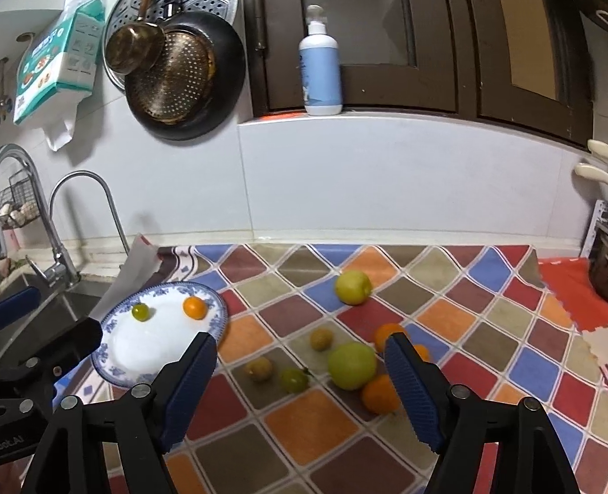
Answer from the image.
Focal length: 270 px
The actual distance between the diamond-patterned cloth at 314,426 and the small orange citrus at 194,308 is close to 22.4 cm.
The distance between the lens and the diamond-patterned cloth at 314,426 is 21.7 cm.
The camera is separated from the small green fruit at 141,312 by 34.9 cm.
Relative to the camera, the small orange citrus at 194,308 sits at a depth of 35.0 cm.
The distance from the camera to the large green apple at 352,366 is 23.6 cm.
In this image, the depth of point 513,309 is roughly 31.6 cm.
